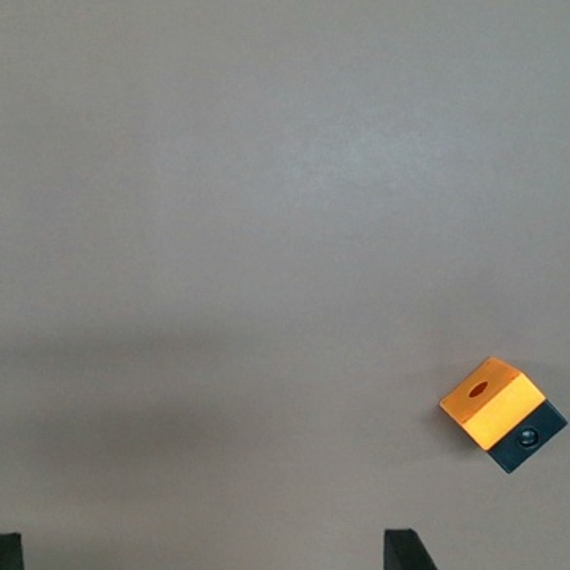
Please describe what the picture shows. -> The picture shows a small orange and dark block with holes on a grey surface, with the dark tips of a gripper visible at the bottom edge.
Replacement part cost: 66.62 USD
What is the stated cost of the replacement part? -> The replacement part costs 66.62 USD.
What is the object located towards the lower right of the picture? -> It is a small block with an orange part and a dark part.
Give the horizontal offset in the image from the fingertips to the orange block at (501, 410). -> right 24 centimetres
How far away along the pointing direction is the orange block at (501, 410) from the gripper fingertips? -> 37 centimetres
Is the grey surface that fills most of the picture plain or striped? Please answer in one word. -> Plain
